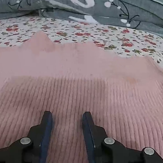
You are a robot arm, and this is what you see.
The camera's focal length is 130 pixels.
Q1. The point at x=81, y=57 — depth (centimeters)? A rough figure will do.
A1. The point at x=81, y=57 sits about 22 centimeters away.

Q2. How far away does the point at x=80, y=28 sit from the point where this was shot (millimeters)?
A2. 393 millimeters.

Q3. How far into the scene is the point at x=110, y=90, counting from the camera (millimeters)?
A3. Roughly 150 millimeters from the viewpoint.

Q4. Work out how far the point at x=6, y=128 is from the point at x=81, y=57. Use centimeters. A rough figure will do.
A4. roughly 16 centimeters

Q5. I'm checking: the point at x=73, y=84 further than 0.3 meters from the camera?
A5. No

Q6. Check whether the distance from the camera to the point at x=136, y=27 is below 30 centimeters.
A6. No

